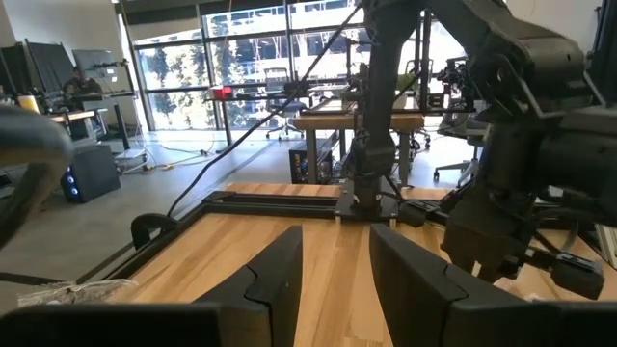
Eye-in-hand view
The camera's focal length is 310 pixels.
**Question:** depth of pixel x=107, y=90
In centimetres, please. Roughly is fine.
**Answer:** 384

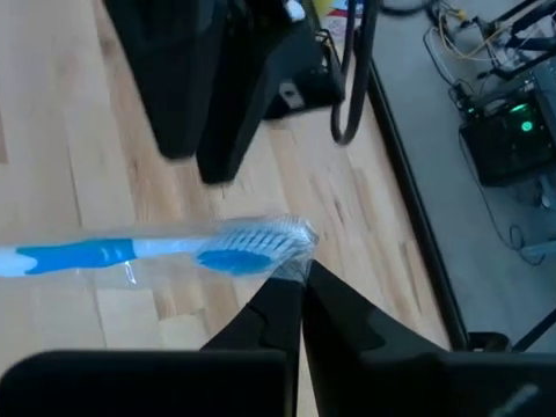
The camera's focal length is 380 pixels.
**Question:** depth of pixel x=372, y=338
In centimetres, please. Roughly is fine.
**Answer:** 6

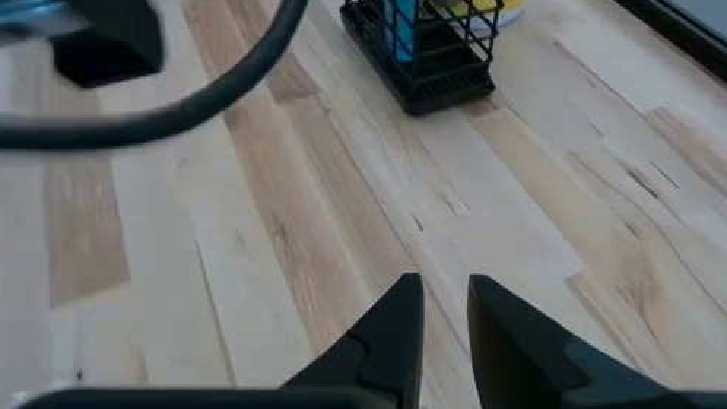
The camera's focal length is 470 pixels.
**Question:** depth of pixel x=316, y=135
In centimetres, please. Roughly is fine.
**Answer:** 37

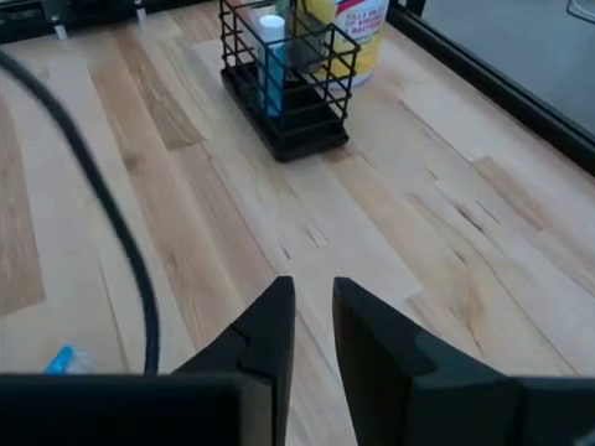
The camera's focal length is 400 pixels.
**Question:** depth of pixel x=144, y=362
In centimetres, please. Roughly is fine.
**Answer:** 27

